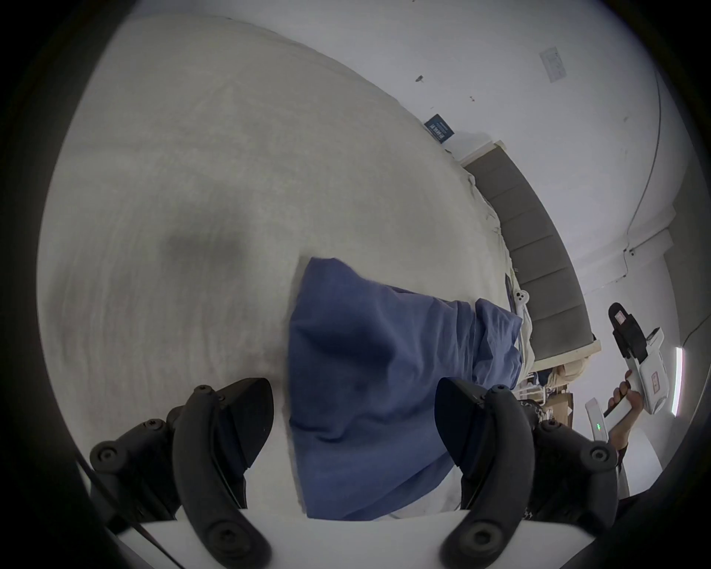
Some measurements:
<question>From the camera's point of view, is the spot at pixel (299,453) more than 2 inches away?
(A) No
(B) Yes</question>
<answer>(B)</answer>
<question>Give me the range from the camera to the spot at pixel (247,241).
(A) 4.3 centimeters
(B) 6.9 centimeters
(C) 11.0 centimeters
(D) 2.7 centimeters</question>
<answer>(C)</answer>
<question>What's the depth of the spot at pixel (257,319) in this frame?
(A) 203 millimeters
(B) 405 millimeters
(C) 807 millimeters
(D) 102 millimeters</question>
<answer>(D)</answer>
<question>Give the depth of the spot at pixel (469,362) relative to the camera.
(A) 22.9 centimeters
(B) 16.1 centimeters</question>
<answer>(A)</answer>
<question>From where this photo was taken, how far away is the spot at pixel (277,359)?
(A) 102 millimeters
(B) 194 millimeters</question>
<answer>(A)</answer>
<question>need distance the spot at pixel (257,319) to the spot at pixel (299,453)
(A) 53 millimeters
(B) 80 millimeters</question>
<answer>(B)</answer>
